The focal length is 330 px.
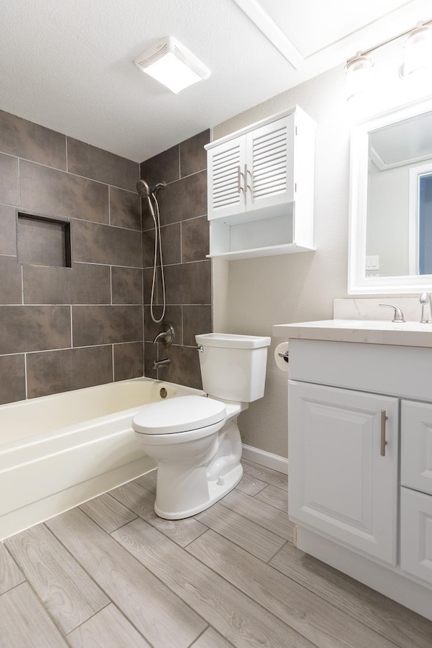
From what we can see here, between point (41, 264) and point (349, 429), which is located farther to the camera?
point (41, 264)

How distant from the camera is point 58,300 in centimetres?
223

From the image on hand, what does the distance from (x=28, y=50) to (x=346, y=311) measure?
192cm

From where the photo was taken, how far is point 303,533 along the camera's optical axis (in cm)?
124

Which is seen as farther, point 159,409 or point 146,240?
point 146,240

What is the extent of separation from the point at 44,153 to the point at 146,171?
0.75 metres

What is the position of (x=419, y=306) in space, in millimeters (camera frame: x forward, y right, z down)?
(1383, 878, -75)

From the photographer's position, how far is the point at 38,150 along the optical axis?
2098mm

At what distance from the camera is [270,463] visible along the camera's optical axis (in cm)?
197

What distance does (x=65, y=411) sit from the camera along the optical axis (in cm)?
223

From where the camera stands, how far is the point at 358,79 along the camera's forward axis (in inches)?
54.9

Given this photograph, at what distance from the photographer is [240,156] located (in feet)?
5.92

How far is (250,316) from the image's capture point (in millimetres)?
2071

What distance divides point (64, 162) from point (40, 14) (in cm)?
96

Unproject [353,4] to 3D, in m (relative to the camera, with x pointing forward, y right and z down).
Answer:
(1.27, 0.55, -1.27)

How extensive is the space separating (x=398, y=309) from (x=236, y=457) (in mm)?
1150

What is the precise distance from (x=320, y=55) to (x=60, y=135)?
1.68m

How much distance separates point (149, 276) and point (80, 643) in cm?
214

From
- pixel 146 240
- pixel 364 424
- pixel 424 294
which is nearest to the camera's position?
pixel 364 424

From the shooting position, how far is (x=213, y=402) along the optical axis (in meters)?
1.67

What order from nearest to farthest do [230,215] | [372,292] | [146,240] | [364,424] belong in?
1. [364,424]
2. [372,292]
3. [230,215]
4. [146,240]

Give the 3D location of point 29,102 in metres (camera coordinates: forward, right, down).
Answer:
(1.87, -1.06, -1.27)

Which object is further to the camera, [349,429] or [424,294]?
[424,294]
